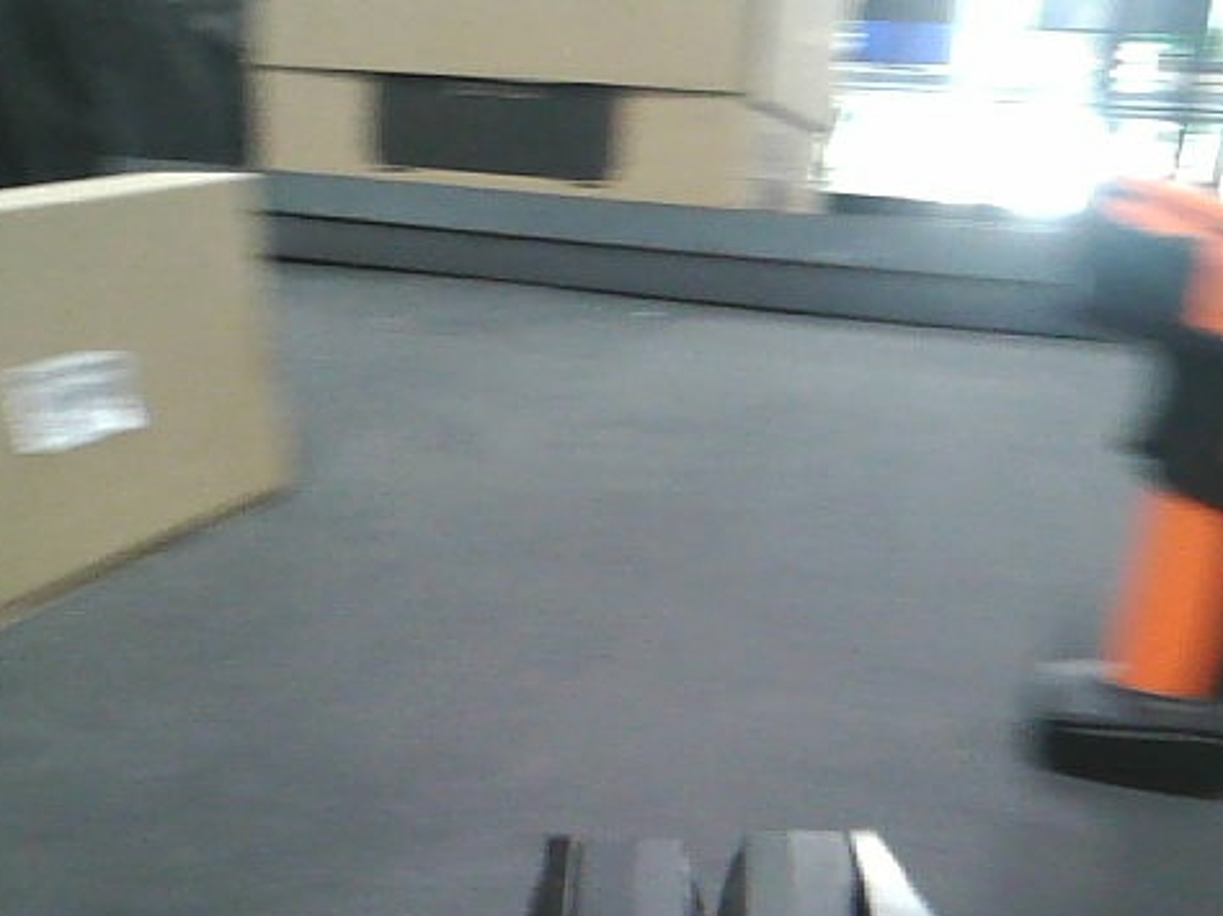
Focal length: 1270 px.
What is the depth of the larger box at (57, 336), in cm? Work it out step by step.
Actual size: about 15.6 cm
Opposite edges: (40, 186), (86, 573)
Size in the image = sqrt((86 - 40)^2 + (573 - 186)^2) = 390 px
Distance from the camera = focal length * actual size / size in the image = 1270 * 15.6 / 390 = 50.8 cm
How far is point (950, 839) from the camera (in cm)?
37.9
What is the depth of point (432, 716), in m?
0.440
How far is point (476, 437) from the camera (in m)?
0.722
